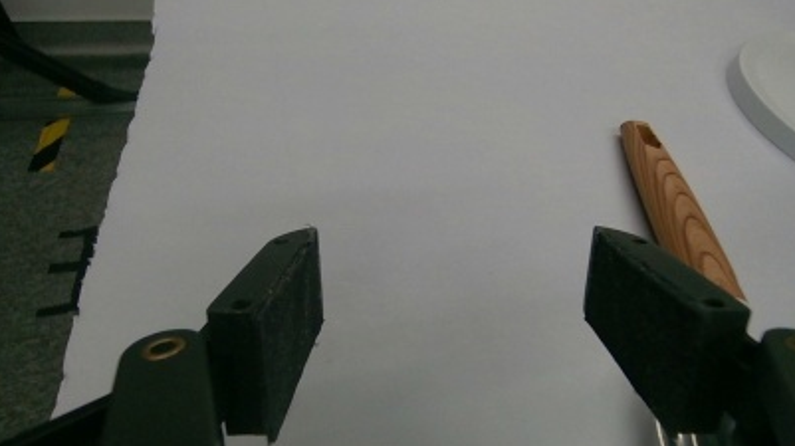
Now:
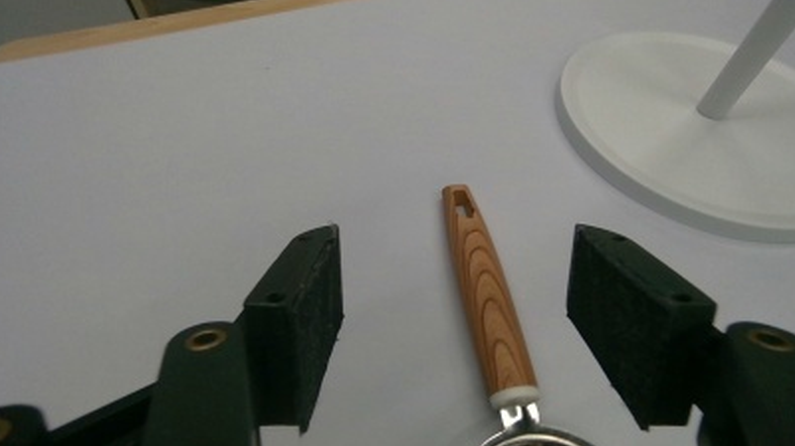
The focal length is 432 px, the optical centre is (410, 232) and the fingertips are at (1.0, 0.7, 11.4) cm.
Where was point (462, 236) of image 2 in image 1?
[653, 163]
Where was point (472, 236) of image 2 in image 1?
[664, 163]
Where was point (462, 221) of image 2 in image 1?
[651, 149]
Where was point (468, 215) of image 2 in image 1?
[655, 146]
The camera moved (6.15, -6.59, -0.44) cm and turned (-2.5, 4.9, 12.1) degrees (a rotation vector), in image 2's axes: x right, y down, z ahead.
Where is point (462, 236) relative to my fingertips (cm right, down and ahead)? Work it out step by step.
Match in image 1: (653, 163)
Lens distortion: small
Corrected for the turn = (653, 163) rotated by (2.5, -4.9, -12.1) degrees = (588, 103)
Parallax in y = 103 - 236 = -133 px
Pixels from centre = 103 - 232 = -129 px
Depth = (focal length * move down - pixels from centre * move ahead) / parallax = (432 * (-6.59) - (-129) * (-0.44)) / (-133) = (-2846.88 - 56.76) / (-133) = -2903.64 / (-133) = 21.8 cm
Right of the camera = (x - centre x) * depth / focal length = (462 - 410) * 21.8 / 432 = 2.6 cm
Down from the camera = (y - centre y) * depth / focal length = (236 - 232) * 21.8 / 432 = 0.2 cm
From the fingertips = (right, down, depth) - fingertips = (2.6, 0.2, 21.8) - (1.0, 0.7, 11.4) = (1.6, -0.5, 10.4) cm
Between the fingers? no
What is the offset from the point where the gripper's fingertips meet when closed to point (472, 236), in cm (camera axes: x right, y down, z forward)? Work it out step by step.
Match in image 1: (664, 163)
Lens distortion: small
Corrected for the turn = (664, 163) rotated by (2.5, -4.9, -12.1) degrees = (598, 101)
Parallax in y = 101 - 236 = -135 px
Pixels from centre = 101 - 232 = -131 px
Depth = (focal length * move down - pixels from centre * move ahead) / parallax = (432 * (-6.59) - (-131) * (-0.44)) / (-135) = (-2846.88 - 57.64) / (-135) = -2904.52 / (-135) = 21.5 cm
Right of the camera = (x - centre x) * depth / focal length = (472 - 410) * 21.5 / 432 = 3.1 cm
Down from the camera = (y - centre y) * depth / focal length = (236 - 232) * 21.5 / 432 = 0.2 cm
From the fingertips = (right, down, depth) - fingertips = (3.1, 0.2, 21.5) - (1.0, 0.7, 11.4) = (2.1, -0.5, 10.1) cm
Between the fingers? no
